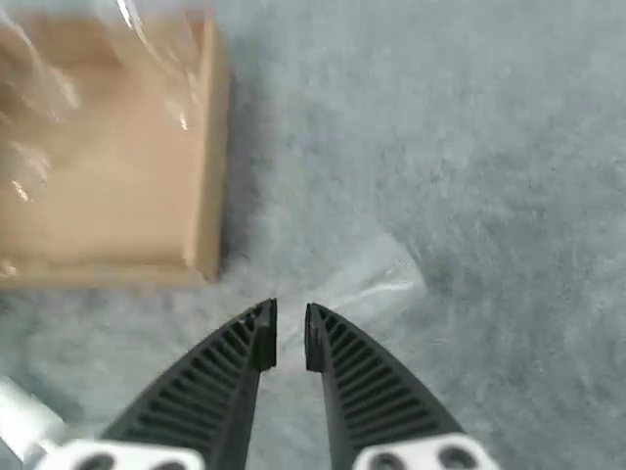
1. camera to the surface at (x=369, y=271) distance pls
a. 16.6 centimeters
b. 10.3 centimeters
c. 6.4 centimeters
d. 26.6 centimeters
d. 26.6 centimeters
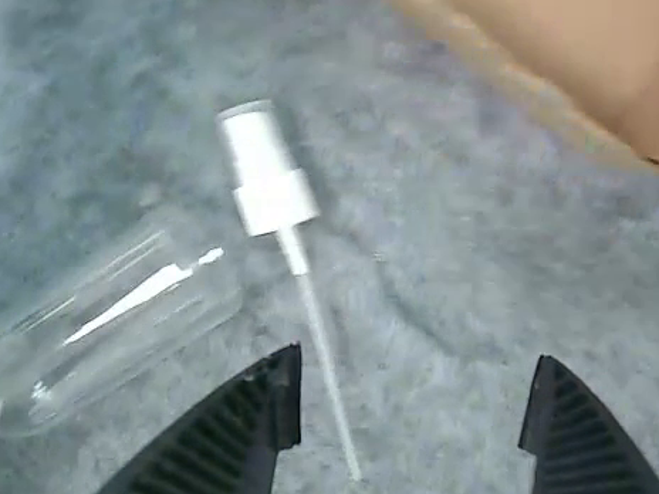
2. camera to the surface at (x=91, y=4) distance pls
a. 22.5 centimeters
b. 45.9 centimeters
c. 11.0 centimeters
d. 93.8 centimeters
a. 22.5 centimeters
